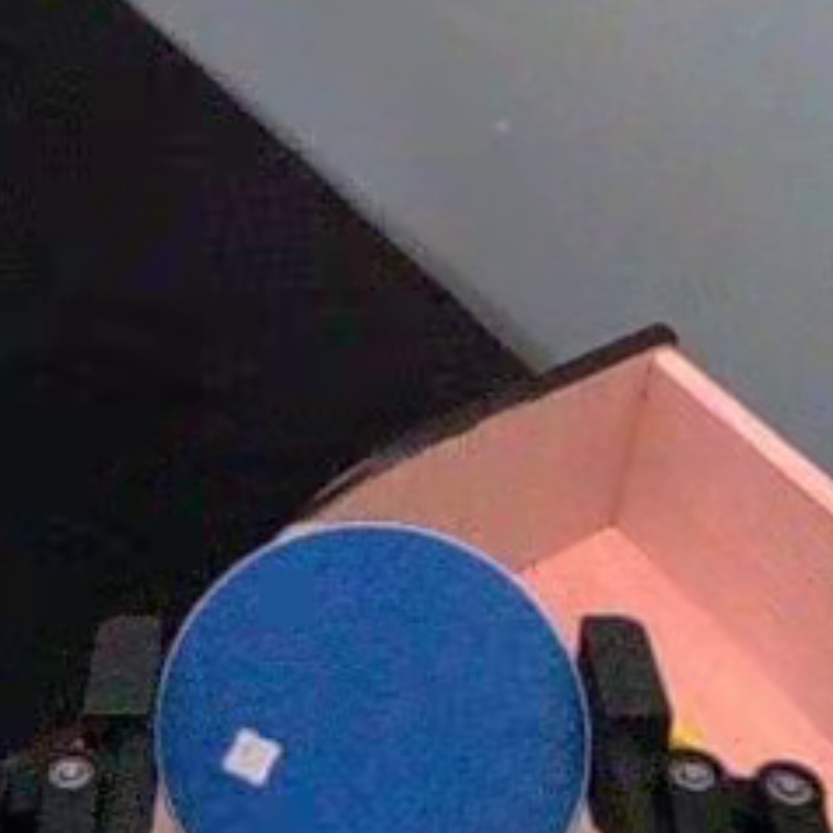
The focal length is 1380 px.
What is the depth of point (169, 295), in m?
0.523
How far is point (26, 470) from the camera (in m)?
0.449
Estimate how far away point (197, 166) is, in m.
0.592
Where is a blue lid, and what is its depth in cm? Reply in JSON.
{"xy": [379, 733], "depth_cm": 15.1}
